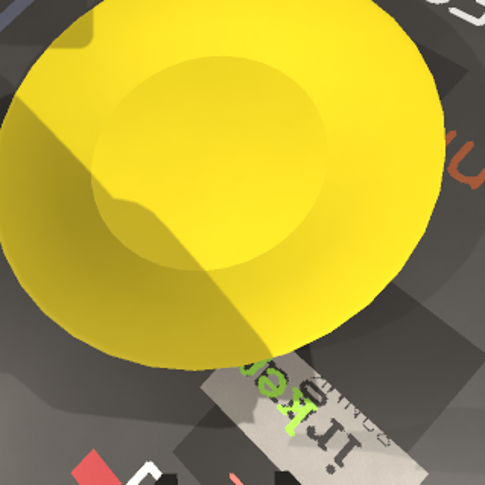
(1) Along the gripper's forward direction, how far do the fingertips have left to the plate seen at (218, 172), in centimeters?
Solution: 6.5 cm
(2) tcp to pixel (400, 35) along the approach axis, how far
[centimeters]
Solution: 5.6 cm
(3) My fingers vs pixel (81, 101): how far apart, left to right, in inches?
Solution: left by 3.2 in
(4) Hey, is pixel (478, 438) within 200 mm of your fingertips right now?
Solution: yep
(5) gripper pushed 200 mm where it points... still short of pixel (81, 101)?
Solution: nope
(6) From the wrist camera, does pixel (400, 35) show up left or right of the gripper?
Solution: right
